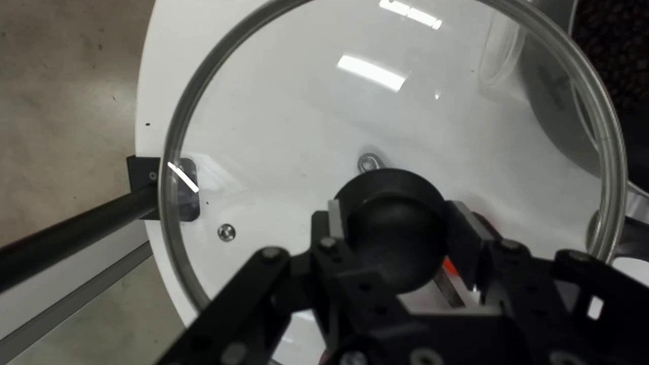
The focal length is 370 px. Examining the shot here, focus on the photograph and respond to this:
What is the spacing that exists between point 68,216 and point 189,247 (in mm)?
1305

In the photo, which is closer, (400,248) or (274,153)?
(400,248)

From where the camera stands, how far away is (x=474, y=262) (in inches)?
5.35

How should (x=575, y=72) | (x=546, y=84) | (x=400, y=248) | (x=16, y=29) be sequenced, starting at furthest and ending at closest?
(x=16, y=29), (x=546, y=84), (x=575, y=72), (x=400, y=248)

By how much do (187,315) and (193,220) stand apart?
13.6 cm

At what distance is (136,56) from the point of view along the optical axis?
48.41 inches

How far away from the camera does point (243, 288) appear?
0.339 ft

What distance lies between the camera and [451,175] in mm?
390

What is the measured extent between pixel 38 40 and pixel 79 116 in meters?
0.278

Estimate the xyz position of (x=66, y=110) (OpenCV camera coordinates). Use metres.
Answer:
(-0.929, -0.261, 1.337)

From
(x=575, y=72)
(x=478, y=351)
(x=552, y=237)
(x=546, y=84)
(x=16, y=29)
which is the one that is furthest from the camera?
(x=16, y=29)

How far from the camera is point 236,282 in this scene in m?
0.106

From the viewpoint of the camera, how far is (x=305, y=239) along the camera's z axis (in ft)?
1.429

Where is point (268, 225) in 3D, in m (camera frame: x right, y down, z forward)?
(-0.067, 0.050, 0.439)

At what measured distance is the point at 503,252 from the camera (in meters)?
0.123

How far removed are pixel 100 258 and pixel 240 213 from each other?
71.6 cm

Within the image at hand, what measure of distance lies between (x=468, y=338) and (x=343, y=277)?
3.4cm

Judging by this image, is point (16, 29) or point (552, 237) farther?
point (16, 29)

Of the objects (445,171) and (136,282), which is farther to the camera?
(136,282)

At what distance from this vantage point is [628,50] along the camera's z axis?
32.0 centimetres

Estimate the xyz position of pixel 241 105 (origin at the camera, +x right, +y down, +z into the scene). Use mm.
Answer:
(-92, -86, 410)

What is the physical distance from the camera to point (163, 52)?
0.416m
